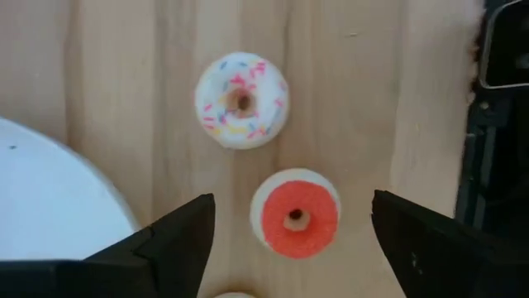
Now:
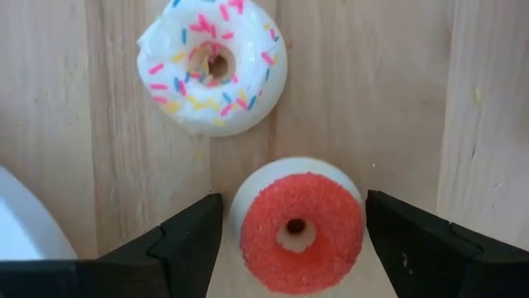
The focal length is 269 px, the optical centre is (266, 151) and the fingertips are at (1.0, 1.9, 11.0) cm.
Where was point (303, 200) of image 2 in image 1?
[301, 198]
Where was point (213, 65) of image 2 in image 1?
[241, 101]
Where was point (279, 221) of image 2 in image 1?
[285, 211]
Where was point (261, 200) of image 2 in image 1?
[273, 197]
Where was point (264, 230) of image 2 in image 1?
[276, 217]
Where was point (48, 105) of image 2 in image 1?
[122, 124]
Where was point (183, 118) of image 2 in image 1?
[223, 139]
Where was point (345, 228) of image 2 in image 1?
[328, 216]
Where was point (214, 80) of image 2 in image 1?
[242, 112]
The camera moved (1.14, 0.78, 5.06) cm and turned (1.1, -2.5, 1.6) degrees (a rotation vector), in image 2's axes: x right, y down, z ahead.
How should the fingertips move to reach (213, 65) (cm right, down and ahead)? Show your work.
In image 1: (241, 101)
Lens distortion: small
Without the rotation = (241, 101) rotated by (-1.1, 2.5, -1.6) degrees = (252, 107)
Parallax in y = 107 - 65 = 42 px
Pixels from centre = 107 - 151 = -44 px
Depth = (focal length × move down - pixels from centre × move ahead) / parallax = (269 × 0.78 - (-44) × 5.06) / 42 = (209.82 - (-222.64)) / 42 = 432.46 / 42 = 10.3 cm
Right of the camera = (x - centre x) × depth / focal length = (213 - 266) × 10.3 / 269 = -2.0 cm
Down from the camera = (y - centre y) × depth / focal length = (65 - 151) × 10.3 / 269 = -3.3 cm
Offset = (right, down, depth) - fingertips = (-2.0, -3.3, 10.3) - (1.0, 1.9, 11.0) = (-3.0, -5.2, -0.7) cm
Between the fingers? no
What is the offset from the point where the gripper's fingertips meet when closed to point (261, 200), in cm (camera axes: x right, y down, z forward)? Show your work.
In image 1: (273, 197)
Lens distortion: small
Without the rotation = (273, 197) rotated by (-1.1, 2.5, -1.6) degrees = (286, 202)
Parallax in x = 286 - 261 = 25 px
Pixels from centre = 286 - 266 = 20 px
Depth = (focal length × move right - pixels from centre × move ahead) / parallax = (269 × 1.14 - 20 × 5.06) / 25 = (306.66 - 101.2) / 25 = 205.46 / 25 = 8.2 cm
Right of the camera = (x - centre x) × depth / focal length = (261 - 266) × 8.2 / 269 = -0.2 cm
Down from the camera = (y - centre y) × depth / focal length = (200 - 151) × 8.2 / 269 = 1.5 cm
Offset = (right, down, depth) - fingertips = (-0.2, 1.5, 8.2) - (1.0, 1.9, 11.0) = (-1.2, -0.4, -2.8) cm
Between the fingers? maybe
